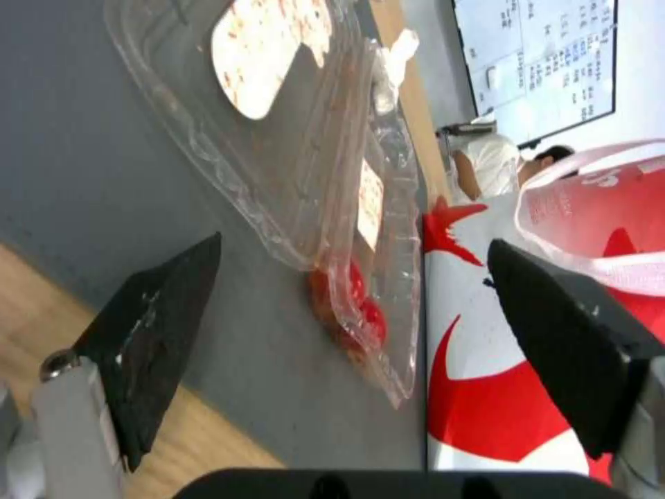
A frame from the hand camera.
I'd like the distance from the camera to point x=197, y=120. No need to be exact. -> about 130 mm
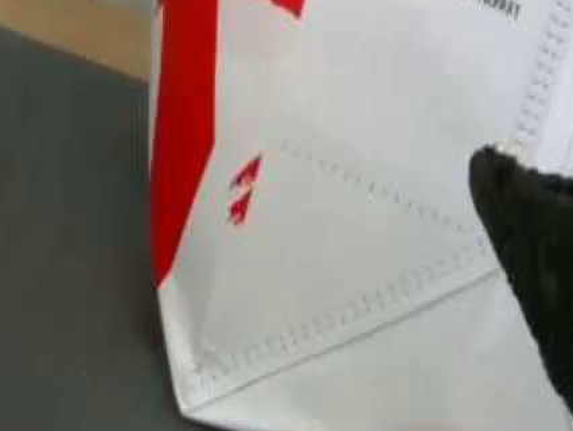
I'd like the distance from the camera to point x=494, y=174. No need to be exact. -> about 126 mm
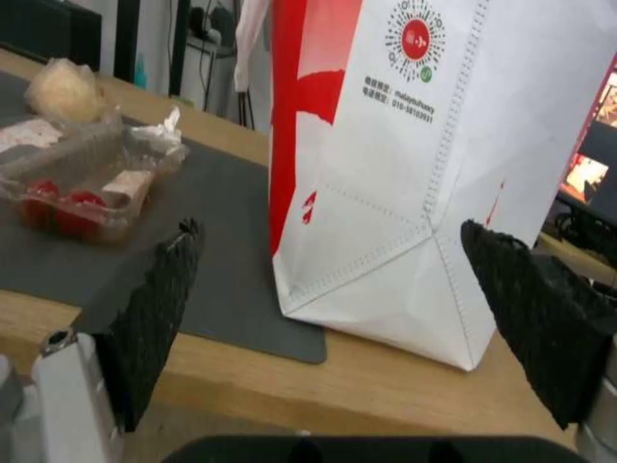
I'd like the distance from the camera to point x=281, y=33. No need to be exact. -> about 285 mm
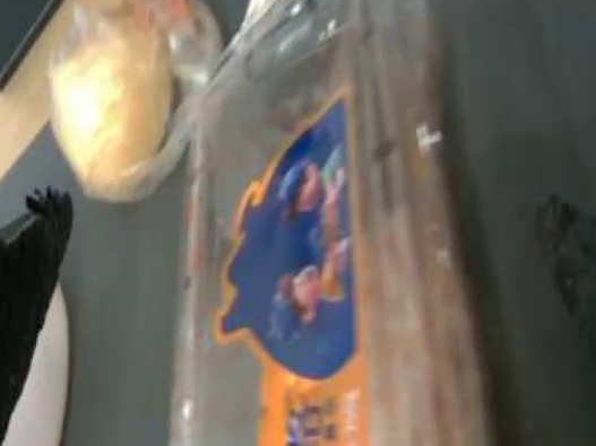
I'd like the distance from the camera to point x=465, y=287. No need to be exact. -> about 160 mm
